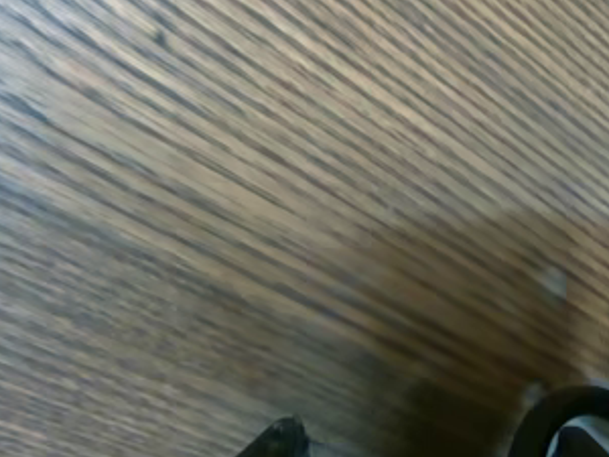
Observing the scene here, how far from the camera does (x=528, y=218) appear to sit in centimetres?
11.9

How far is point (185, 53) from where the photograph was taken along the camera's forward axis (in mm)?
101

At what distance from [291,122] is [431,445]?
64 mm

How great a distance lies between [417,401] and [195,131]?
60mm

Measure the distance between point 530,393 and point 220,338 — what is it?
6.1cm

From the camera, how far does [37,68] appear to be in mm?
97

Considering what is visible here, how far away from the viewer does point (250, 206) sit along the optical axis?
107 millimetres

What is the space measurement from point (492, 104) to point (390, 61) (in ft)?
0.067

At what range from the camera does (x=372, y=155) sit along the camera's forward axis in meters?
0.110

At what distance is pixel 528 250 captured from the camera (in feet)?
0.393

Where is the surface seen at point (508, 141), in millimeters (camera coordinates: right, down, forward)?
(37, -16, 116)

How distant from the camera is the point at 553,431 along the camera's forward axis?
4.07 inches

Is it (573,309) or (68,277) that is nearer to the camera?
(68,277)

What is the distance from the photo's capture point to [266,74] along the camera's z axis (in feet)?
0.342

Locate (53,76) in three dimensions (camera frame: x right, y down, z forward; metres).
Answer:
(-0.033, -0.021, 0.098)

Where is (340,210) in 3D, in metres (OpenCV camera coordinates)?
(0.006, -0.003, 0.110)

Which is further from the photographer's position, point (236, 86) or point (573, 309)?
point (573, 309)

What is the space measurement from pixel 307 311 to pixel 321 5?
4.9cm

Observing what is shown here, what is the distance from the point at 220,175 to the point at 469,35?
4.9 cm

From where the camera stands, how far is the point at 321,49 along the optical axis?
10.6cm
